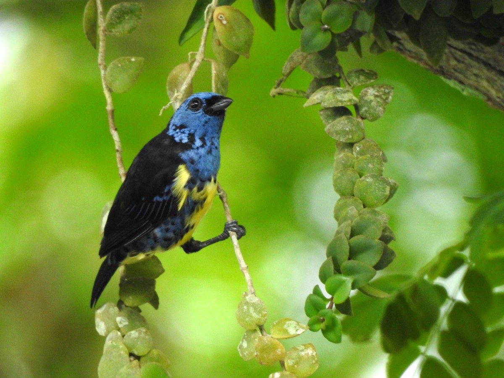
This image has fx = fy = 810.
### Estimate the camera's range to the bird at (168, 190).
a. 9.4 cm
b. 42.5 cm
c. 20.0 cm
b

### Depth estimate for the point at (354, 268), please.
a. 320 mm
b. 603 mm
a

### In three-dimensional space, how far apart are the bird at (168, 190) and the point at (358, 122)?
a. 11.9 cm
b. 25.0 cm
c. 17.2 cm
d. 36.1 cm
a

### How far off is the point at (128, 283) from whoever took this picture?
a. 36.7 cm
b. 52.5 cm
a

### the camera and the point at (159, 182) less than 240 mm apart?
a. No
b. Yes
a

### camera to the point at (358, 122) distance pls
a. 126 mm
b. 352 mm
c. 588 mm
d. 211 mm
b

